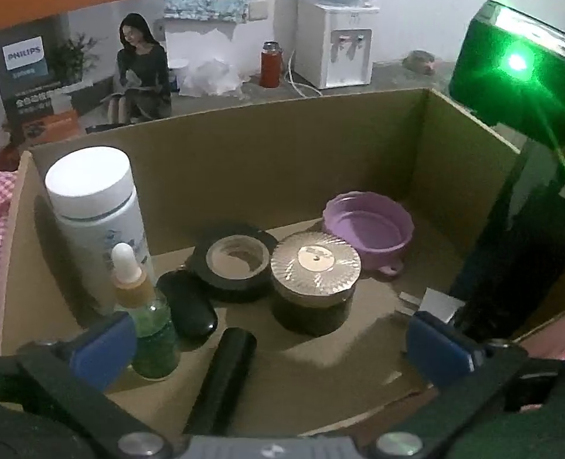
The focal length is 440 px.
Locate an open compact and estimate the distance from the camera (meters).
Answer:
(234,262), 0.322 meters

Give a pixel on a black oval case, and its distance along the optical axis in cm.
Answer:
[187, 306], 28.1 cm

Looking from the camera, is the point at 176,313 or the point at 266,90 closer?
the point at 176,313

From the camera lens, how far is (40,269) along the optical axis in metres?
0.216

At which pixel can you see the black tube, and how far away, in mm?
[223, 383], 233 mm

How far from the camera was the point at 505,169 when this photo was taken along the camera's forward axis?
0.279 m

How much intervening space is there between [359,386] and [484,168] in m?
0.180

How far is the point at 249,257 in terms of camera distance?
0.328 meters

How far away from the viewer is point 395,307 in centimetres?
30.2

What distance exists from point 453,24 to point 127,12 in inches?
68.63

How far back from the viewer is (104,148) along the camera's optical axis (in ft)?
0.814

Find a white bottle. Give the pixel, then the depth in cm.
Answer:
(95, 213), 22.8 cm

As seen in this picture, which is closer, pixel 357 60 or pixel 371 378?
pixel 371 378

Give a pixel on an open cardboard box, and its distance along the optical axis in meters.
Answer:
[267, 166], 0.327 meters

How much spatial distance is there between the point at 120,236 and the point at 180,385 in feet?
0.319

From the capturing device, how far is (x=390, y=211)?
0.361 m

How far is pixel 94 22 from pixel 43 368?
3.368 feet

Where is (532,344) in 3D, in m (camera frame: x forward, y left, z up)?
(0.166, -0.110, -0.051)

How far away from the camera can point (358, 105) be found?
1.061ft

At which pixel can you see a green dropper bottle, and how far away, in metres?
(146, 331), 0.225 metres

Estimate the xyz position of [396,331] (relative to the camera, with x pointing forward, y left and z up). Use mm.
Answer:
(285, -77, -69)

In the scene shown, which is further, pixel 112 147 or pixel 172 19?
pixel 172 19

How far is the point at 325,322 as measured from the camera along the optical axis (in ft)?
0.897
